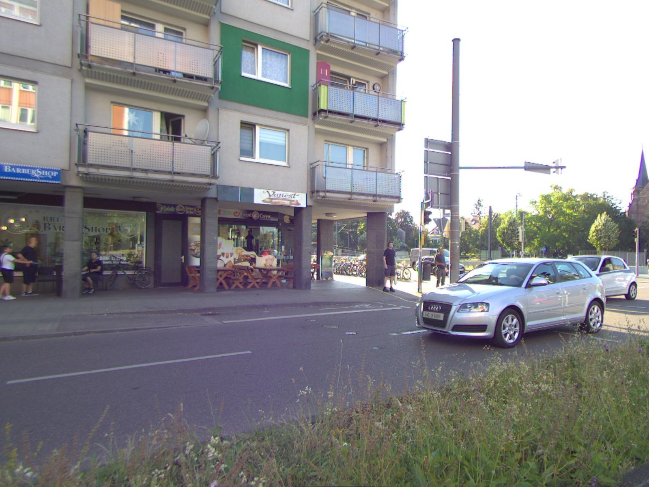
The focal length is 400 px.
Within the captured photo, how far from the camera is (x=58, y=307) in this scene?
9.69m

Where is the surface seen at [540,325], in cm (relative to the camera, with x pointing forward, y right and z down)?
(678, 376, 137)

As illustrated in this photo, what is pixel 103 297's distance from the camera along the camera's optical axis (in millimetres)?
11300

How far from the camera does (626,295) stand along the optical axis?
1378cm

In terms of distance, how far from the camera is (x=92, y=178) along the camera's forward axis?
11867mm

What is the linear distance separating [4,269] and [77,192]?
106 inches

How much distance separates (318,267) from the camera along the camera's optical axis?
2107 centimetres

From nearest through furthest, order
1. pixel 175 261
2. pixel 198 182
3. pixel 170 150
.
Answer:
pixel 170 150, pixel 198 182, pixel 175 261

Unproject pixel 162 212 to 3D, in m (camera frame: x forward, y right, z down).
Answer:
(15.46, -6.11, -1.13)

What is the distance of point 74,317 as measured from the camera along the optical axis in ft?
28.6

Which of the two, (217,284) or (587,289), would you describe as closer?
(587,289)

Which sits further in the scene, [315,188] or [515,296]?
[315,188]

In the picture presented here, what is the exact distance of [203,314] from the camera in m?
9.71

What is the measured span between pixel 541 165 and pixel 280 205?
49.1ft

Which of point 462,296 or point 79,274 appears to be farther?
point 79,274

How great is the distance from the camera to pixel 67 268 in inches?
461

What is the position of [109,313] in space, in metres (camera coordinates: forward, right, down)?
(9.40, -4.92, 1.54)

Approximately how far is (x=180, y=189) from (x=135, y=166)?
1.41 metres

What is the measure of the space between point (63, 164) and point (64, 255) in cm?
246

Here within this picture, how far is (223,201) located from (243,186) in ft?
6.54

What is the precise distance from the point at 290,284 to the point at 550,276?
34.5ft

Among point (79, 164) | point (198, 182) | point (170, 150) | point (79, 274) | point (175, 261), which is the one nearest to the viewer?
point (79, 164)

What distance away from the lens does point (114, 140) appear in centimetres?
1147
